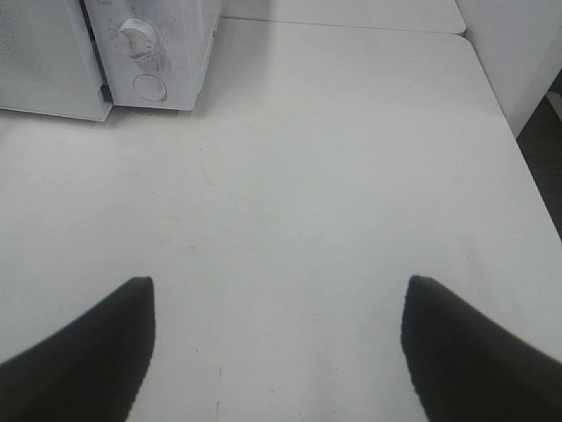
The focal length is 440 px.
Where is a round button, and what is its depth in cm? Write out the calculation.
Position in the image: (149, 87)
Opposite edges: (133, 87), (165, 87)
Apparent span = 165 − 133 = 32 px
True span ≈ 3.5 cm
Depth = focal length × true span / apparent span = 440 × 3.5 / 32 = 48.1 cm
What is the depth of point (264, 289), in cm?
39.0
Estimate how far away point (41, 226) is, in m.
0.420
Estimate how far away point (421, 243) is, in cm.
43.2
